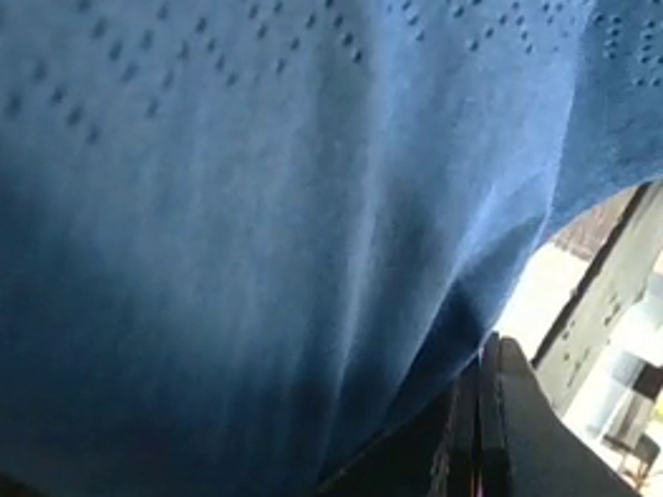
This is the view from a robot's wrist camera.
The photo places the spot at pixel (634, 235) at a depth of 332 mm.
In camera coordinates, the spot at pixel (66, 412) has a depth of 76 mm.
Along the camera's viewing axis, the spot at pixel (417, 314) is 107 mm out.
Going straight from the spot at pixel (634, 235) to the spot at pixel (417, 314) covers 244 mm.
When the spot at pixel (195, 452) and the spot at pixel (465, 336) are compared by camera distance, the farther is the spot at pixel (465, 336).
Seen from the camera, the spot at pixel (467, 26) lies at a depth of 90 mm.
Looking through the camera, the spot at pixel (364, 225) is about 93 mm away.
